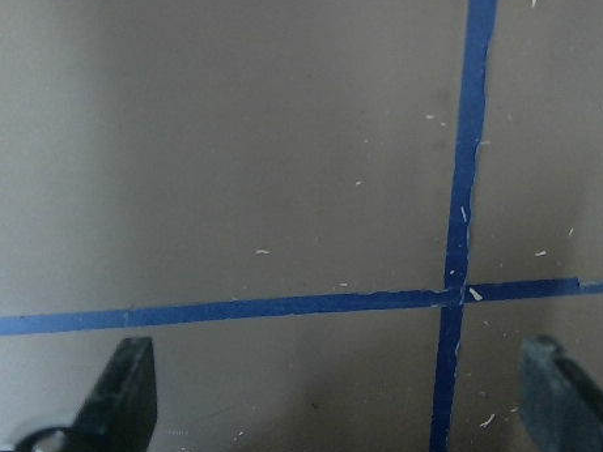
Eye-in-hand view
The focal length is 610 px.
[request] Is the spot at (330, 169) less than 10cm away from where the picture was taken? (yes/no)
[reply] No.
[request] Is the spot at (369, 438) less than 20cm away from where the picture was taken? (yes/no)
[reply] No.
[request] Is the spot at (130, 166) less than 33cm away from where the picture was taken? (yes/no)
[reply] Yes.
[request] Is the spot at (18, 222) less than 10cm away from where the picture was taken? (yes/no)
[reply] No.
[request] Is the spot at (144, 218) less than 50cm away from where the picture was taken? (yes/no)
[reply] Yes.
